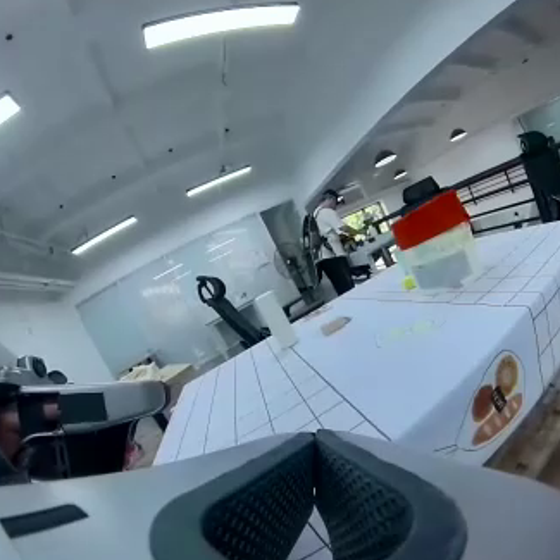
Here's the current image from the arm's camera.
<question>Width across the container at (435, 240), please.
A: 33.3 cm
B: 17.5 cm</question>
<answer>B</answer>
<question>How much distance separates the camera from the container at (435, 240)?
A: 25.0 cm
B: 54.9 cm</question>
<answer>B</answer>
